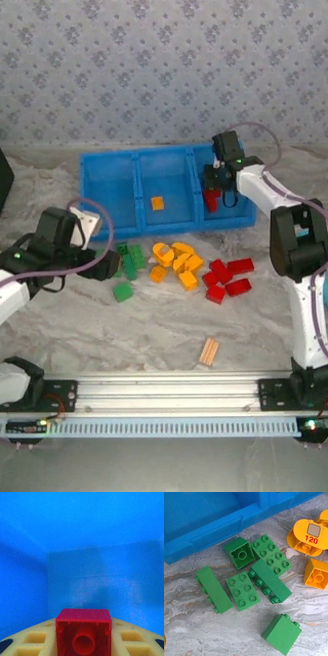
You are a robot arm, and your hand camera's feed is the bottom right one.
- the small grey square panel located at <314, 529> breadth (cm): 1.8
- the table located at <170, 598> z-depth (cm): 23.8
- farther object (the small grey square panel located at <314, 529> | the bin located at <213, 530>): small grey square panel
